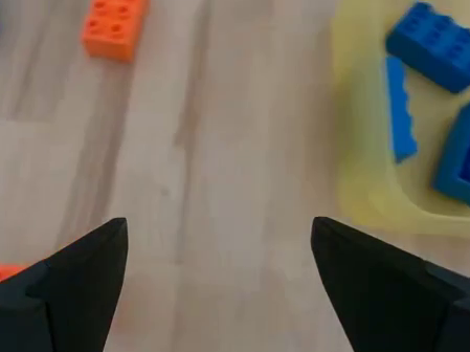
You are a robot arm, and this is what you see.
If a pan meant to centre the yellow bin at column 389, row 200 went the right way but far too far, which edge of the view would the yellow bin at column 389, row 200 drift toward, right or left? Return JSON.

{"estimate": "left"}

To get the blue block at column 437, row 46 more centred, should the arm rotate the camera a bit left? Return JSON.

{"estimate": "no"}

